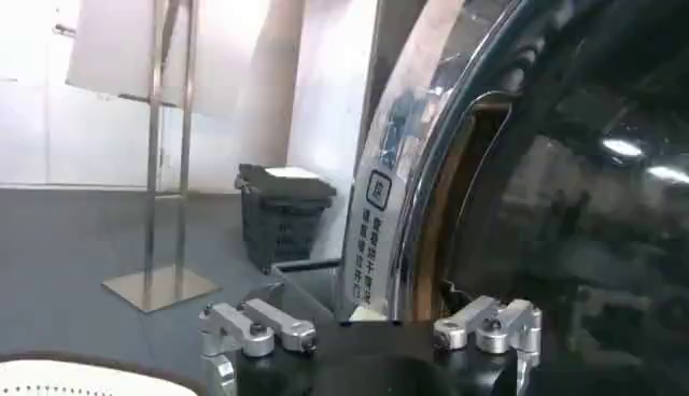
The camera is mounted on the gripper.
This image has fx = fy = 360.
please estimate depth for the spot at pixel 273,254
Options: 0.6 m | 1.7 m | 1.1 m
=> 1.7 m
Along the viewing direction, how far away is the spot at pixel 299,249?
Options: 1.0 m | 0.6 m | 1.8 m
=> 1.8 m
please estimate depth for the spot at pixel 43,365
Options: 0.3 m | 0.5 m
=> 0.5 m
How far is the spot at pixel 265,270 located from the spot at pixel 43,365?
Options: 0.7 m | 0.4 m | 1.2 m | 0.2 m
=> 1.2 m
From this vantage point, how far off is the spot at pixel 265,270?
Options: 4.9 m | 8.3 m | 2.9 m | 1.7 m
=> 1.7 m
